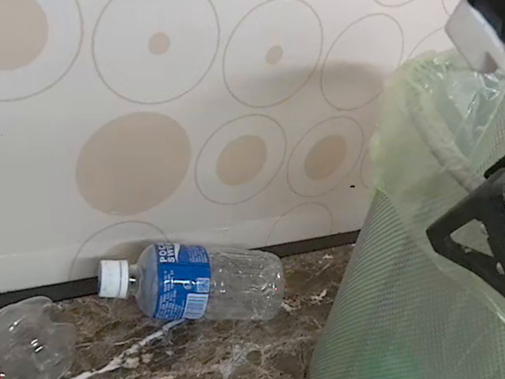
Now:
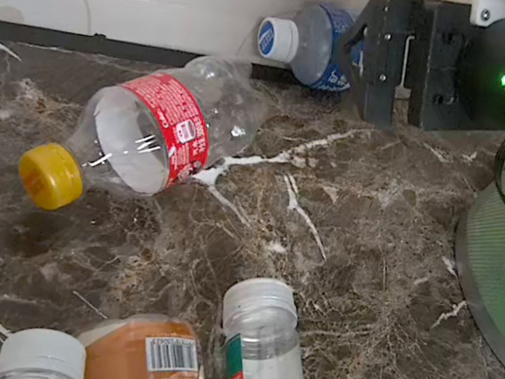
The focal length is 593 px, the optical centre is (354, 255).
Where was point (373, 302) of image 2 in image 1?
out of view
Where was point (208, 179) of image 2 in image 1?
out of view
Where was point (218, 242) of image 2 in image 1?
out of view
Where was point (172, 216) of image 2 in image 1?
out of view
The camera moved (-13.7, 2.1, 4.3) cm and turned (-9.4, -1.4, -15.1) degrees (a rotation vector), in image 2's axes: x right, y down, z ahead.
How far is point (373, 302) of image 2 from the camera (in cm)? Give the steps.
Match in image 1: out of view, so can't triangulate
Depth by eye ≈ 43.3 cm
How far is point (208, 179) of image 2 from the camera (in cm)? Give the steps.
Match in image 1: out of view, so can't triangulate
Depth by eye ≈ 40.7 cm
